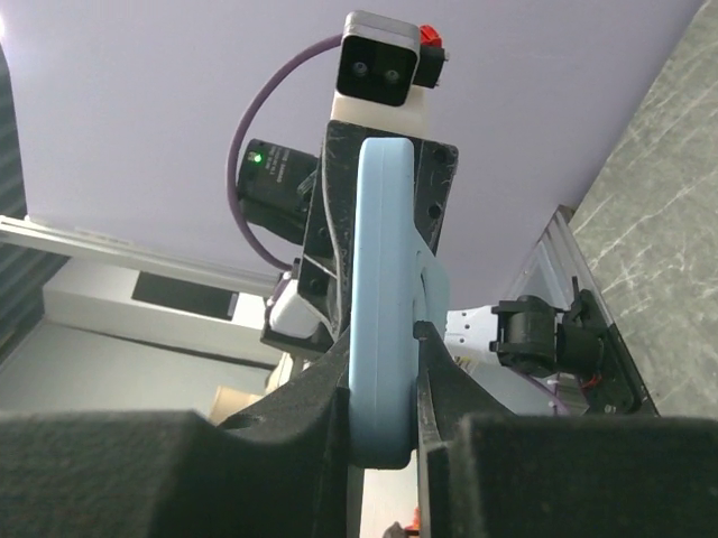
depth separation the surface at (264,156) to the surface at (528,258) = 52.8 centimetres
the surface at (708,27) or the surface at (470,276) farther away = the surface at (470,276)
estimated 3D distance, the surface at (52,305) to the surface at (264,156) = 366.1 centimetres
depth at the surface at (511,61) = 66.7 centimetres
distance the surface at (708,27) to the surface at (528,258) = 44.9 centimetres
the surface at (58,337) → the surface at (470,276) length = 333.0 centimetres
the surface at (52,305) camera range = 343.6 centimetres
